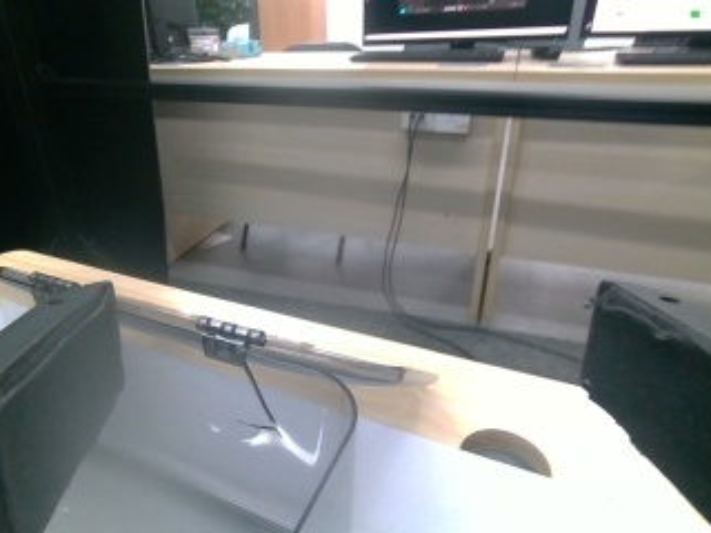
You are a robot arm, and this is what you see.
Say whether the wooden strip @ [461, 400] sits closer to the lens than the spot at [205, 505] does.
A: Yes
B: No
B
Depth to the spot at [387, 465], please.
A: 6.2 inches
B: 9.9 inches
B
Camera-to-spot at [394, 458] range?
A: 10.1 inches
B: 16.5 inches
A
